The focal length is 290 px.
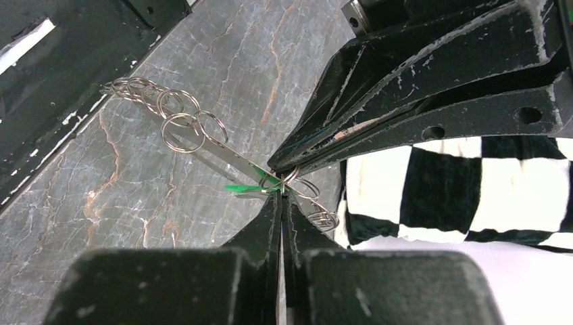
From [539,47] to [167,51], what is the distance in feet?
0.98

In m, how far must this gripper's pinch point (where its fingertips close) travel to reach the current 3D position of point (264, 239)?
0.07

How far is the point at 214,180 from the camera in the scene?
0.38m

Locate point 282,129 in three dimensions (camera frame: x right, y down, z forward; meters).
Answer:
(-0.005, -0.053, 0.456)

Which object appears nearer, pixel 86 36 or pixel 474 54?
pixel 474 54

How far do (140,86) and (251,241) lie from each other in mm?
257

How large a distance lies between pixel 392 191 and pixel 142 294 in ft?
1.91

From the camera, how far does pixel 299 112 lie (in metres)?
0.48

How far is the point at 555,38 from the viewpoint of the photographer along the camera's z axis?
93 mm

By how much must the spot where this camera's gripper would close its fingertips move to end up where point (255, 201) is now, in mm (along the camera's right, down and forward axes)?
(-44, 41, 297)

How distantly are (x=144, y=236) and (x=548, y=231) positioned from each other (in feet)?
2.22

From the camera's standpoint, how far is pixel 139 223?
0.31m

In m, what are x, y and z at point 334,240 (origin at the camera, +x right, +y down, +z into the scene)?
(0.113, 0.174, 0.664)

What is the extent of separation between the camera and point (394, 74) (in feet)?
0.38

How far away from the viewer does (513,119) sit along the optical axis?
0.360ft

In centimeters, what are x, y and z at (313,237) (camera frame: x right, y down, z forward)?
(0.9, 2.2, 8.6)

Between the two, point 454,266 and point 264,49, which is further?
point 264,49

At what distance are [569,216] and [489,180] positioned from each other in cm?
14.8

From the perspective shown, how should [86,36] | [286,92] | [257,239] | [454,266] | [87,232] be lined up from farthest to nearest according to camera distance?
[286,92]
[87,232]
[86,36]
[257,239]
[454,266]

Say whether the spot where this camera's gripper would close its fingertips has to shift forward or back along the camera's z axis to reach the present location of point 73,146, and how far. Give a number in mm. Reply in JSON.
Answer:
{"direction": "forward", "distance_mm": 104}

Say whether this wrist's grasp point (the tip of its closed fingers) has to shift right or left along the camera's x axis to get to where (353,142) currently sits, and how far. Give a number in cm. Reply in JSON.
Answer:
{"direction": "right", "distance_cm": 3.4}

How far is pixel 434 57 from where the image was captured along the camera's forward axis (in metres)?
0.11

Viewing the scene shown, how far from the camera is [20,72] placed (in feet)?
0.71

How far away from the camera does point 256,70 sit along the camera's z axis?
0.39 m

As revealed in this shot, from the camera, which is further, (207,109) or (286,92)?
(286,92)

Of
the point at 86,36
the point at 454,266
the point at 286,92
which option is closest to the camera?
the point at 454,266

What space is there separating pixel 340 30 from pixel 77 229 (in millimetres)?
484
